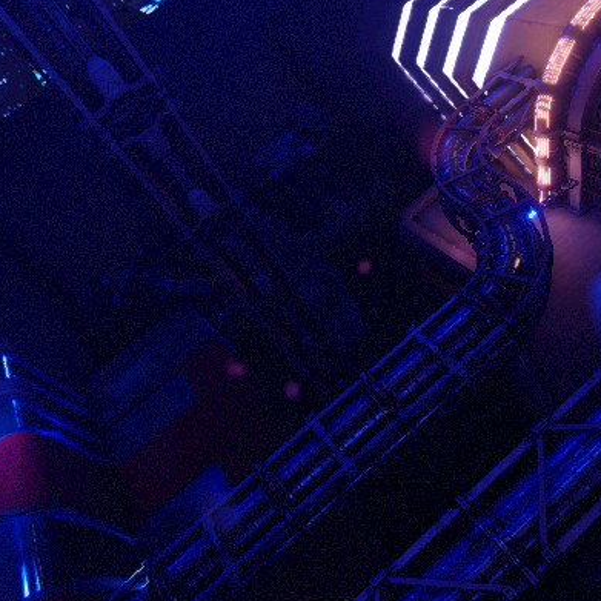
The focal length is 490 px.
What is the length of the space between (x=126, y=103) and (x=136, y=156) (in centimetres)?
189

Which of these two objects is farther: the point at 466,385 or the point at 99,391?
the point at 99,391

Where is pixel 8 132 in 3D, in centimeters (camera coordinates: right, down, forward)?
(-3375, -1944, 6082)

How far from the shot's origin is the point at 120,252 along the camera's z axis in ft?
227

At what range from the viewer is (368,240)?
63.9 meters

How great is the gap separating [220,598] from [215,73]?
2404 inches

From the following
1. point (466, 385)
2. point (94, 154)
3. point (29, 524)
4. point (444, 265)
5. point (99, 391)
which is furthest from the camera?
point (94, 154)

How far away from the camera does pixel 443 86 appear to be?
101 feet

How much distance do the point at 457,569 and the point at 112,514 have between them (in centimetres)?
2418

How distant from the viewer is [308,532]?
55.0 ft

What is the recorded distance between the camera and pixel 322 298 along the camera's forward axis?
38.3 meters

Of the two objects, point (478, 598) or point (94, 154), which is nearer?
point (478, 598)

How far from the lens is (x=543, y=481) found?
33.8 ft

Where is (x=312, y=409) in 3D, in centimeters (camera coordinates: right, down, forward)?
(152, 1173, 5228)

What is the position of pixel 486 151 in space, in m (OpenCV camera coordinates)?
(8.63, -6.83, 22.33)

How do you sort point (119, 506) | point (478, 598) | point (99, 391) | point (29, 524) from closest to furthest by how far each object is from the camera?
point (478, 598) < point (29, 524) < point (119, 506) < point (99, 391)

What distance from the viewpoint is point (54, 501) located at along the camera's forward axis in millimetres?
25668

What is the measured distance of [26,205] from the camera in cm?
6046

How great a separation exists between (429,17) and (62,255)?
52.9 metres

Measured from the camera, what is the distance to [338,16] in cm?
6343

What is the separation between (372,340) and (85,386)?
85.1ft

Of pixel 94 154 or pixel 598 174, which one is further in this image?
pixel 94 154

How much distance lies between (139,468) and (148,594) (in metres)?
17.3
